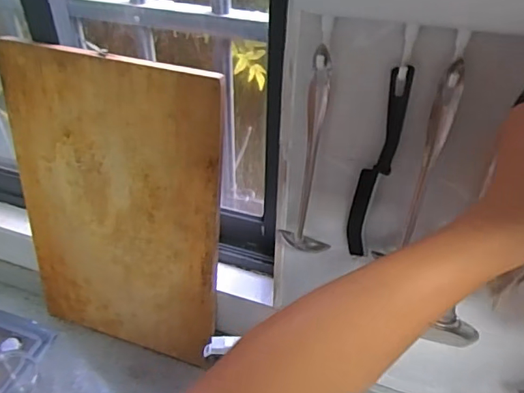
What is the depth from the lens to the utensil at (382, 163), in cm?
47.0
